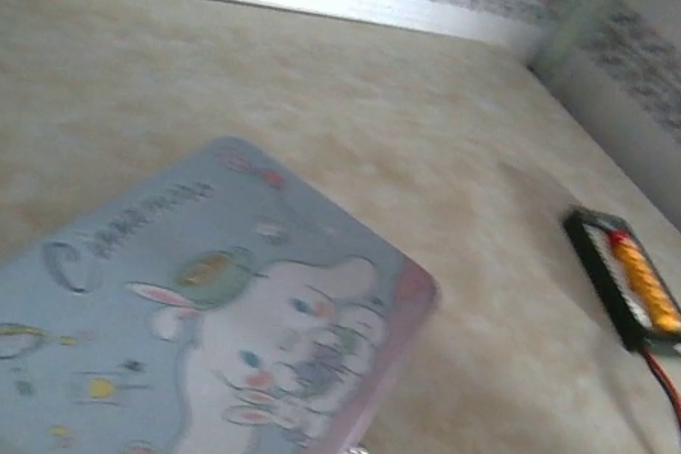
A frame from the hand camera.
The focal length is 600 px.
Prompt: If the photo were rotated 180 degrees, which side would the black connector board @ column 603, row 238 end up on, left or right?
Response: Left

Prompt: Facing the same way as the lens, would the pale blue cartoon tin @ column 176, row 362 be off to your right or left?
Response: Left

